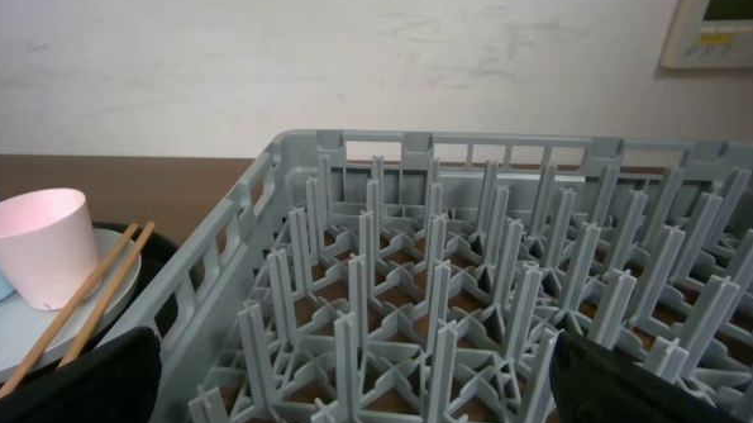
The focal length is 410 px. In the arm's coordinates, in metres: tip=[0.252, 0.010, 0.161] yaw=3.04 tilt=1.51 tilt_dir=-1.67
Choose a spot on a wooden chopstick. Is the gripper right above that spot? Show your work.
Wooden chopstick: pixel (96, 275)
Where the gripper would land: below the image
Offset right in the image ≈ -0.223 m
Offset up in the image ≈ 0.204 m
Image right, in the arm's axes = (cos(yaw), sin(yaw)) = (cos(3.04), sin(3.04)) = (-0.995, 0.101)
Image up, in the arm's axes = (-sin(yaw), cos(yaw)) = (-0.101, -0.995)
Move = offset right × image right + offset up × image up = -0.223 × (-0.995, 0.101) + 0.204 × (-0.101, -0.995) = (0.201, -0.226) m
New position = tip + move = (0.252, 0.010) + (0.201, -0.226) = (0.453, -0.216) m
Distance to move = √(0.201² + (-0.226)²) = 0.302 m
Lined up (within 0.02 m)? 0.302 ≥ 0.02, so no
